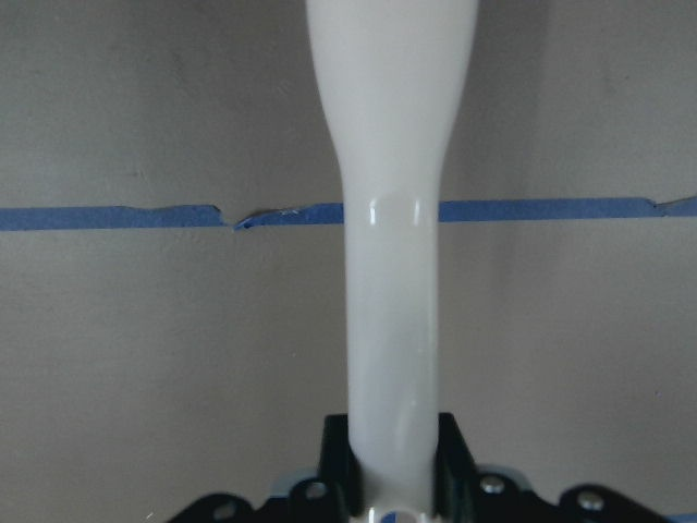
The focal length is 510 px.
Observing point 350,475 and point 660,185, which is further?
point 660,185

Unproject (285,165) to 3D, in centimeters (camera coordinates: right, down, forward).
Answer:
(-2.6, -3.9, 20.2)

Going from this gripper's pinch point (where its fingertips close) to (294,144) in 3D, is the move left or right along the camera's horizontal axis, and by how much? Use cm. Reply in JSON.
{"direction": "left", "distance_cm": 3.4}

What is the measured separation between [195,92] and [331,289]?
0.332 ft

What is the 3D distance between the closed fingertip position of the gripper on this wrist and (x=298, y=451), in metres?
0.141

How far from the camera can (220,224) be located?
8.40 inches

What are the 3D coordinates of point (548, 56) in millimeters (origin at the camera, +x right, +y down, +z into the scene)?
(74, -77, 188)

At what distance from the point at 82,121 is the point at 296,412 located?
17.2 centimetres

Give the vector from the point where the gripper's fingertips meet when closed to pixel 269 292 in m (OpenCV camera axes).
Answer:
(-0.049, -0.044, 0.071)

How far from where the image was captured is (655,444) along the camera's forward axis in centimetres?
30.6

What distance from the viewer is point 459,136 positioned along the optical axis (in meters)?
0.201

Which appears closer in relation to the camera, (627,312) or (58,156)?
(58,156)

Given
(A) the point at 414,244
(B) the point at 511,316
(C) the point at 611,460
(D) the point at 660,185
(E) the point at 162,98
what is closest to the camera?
(A) the point at 414,244

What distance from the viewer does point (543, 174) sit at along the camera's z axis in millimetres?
212

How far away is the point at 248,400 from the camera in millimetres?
264

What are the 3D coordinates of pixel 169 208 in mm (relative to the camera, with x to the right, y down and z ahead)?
(-74, -22, 208)

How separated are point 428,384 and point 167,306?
0.142 meters

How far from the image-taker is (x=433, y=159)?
0.425ft

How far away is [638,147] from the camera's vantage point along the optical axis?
20.9cm

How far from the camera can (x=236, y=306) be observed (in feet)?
0.769

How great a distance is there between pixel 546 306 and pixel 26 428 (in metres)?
0.273

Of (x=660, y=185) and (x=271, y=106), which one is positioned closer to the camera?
(x=271, y=106)

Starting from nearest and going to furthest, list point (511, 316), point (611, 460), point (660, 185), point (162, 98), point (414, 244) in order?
point (414, 244) → point (162, 98) → point (660, 185) → point (511, 316) → point (611, 460)

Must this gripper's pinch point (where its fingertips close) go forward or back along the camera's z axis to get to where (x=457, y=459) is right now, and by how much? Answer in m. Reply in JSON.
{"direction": "back", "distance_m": 0.032}

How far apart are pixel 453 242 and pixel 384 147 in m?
0.109

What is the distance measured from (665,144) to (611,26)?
0.188 feet

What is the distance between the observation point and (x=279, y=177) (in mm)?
205
